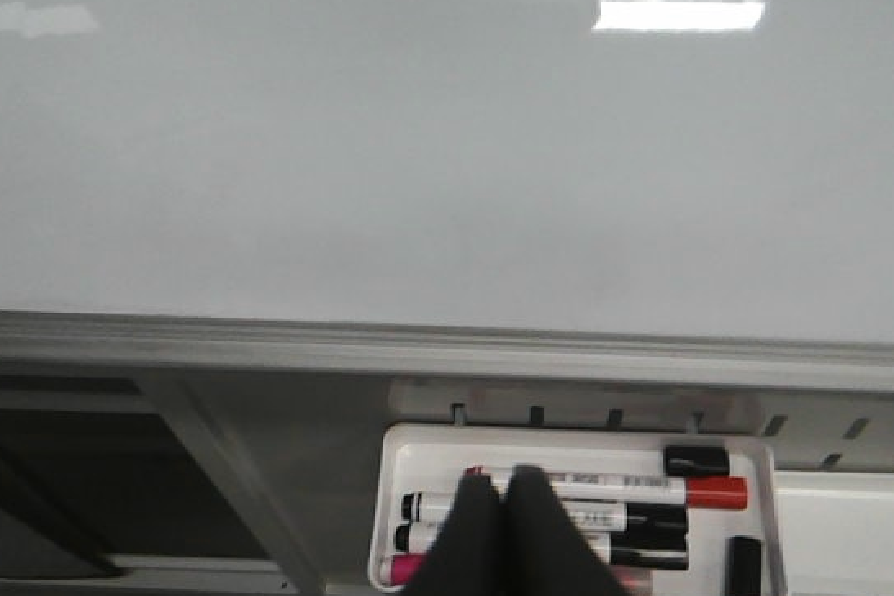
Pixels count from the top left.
L/R offset to the marker at (713, 492) (m; positive means right) = 0.108
camera range to the marker at (713, 492) (m) = 0.407
